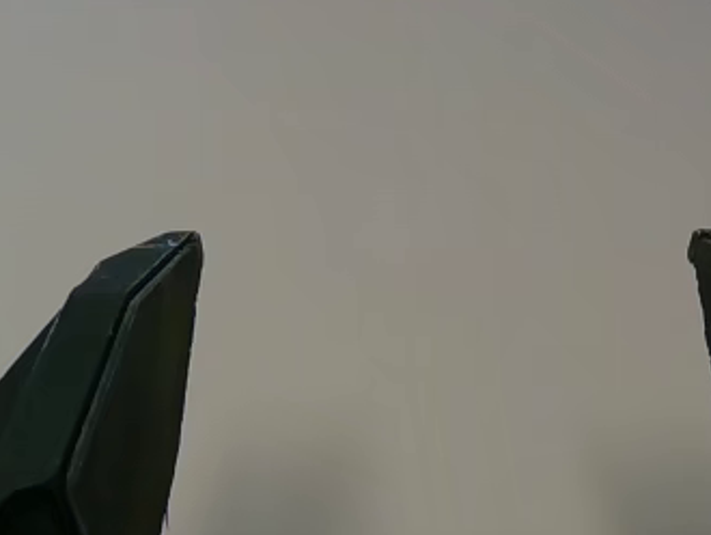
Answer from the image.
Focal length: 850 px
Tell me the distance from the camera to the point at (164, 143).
26.9 cm.
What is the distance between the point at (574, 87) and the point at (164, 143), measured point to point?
15.8 cm.
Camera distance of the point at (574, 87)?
32.5 cm.
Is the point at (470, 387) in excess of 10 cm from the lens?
Yes.
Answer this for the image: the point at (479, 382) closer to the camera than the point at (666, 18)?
Yes.
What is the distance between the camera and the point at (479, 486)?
17.7 cm.
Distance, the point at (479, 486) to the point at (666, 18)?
29.6 cm.
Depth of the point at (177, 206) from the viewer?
24.3 cm.
